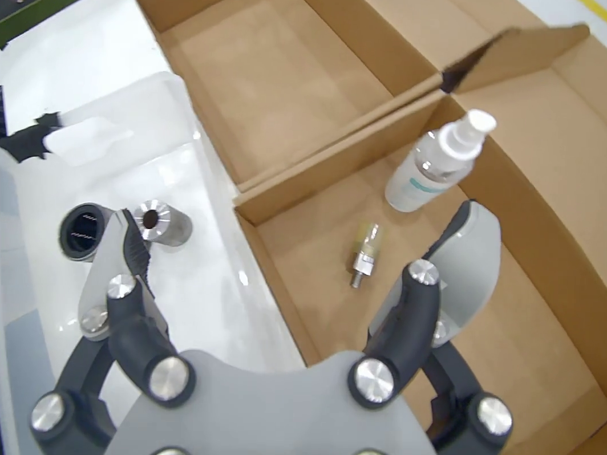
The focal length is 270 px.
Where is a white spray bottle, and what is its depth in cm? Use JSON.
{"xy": [432, 170], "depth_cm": 18.2}
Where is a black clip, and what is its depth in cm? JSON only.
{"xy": [34, 142], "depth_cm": 25.0}
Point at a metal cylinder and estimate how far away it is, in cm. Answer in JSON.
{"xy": [161, 226], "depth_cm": 24.8}
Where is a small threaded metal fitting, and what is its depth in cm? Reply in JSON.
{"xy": [364, 255], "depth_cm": 24.4}
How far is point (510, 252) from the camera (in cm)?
24.4
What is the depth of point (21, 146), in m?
0.25
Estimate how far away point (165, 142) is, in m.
0.32
